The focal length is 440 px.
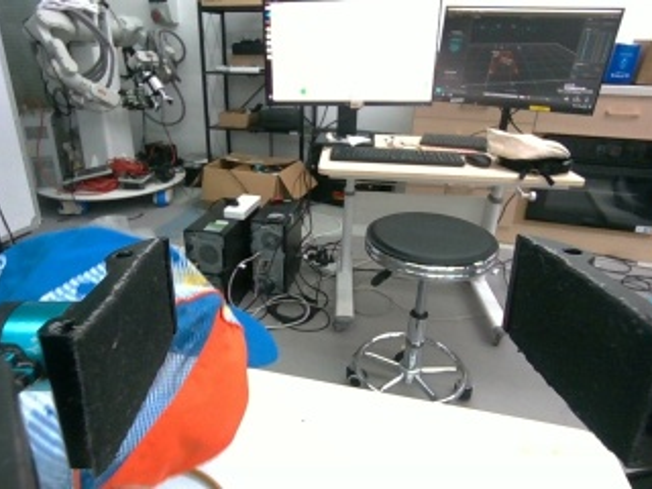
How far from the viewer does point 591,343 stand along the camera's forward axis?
82mm

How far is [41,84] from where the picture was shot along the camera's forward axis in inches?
105.13

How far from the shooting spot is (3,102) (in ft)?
6.516

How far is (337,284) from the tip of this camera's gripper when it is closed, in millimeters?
1789

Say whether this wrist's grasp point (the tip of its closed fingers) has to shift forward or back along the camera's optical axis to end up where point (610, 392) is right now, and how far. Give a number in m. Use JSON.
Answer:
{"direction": "back", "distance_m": 0.035}

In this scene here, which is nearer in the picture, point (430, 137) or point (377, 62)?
point (377, 62)

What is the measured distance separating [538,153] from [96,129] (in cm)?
256.8

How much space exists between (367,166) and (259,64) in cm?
187.1

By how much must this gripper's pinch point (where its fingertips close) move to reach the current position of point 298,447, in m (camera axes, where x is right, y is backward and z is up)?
(-0.027, -0.309, -0.188)

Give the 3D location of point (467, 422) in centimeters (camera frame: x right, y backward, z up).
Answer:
(14.8, -47.7, -18.8)

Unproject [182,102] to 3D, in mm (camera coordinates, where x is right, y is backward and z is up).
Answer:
(-1075, -3231, 1059)

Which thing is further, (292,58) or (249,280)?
(249,280)

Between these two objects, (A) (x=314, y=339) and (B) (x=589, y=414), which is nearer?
(B) (x=589, y=414)

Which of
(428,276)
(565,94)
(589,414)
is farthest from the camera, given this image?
(565,94)

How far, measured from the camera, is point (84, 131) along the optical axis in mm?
2791

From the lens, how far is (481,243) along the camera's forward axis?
109.5 centimetres

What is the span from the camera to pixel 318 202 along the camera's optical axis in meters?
3.053

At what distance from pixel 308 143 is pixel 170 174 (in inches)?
39.22

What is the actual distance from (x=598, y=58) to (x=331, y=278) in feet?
4.270

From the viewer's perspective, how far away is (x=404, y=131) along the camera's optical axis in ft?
9.382

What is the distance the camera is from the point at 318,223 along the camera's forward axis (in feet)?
8.942

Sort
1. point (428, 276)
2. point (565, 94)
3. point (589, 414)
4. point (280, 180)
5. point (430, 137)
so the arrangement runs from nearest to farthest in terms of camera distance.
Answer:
point (589, 414) → point (428, 276) → point (565, 94) → point (430, 137) → point (280, 180)

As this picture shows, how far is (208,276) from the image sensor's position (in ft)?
5.541

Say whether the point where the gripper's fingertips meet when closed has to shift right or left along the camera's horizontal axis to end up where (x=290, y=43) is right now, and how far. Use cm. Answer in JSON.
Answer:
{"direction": "left", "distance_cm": 13.1}

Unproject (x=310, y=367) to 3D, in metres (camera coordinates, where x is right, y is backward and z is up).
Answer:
(-0.055, -1.526, -0.424)

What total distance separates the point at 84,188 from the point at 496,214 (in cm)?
238.9

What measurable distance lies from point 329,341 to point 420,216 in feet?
2.194
